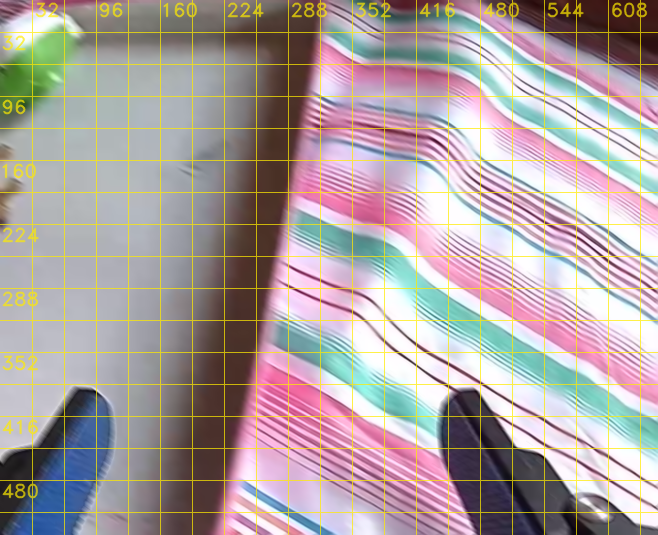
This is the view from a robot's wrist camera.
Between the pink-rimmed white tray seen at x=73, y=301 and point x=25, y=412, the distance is 48 mm.
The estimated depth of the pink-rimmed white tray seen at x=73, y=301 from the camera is 195 mm.
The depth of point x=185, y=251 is 210 mm.
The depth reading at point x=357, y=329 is 187 mm.
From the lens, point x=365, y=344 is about 186 mm away.
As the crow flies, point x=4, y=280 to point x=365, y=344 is 148 mm.
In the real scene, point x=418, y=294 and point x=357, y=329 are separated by 33 mm, point to point.
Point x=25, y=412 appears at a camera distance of 169 mm.
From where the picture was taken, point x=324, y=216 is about 223 mm away.
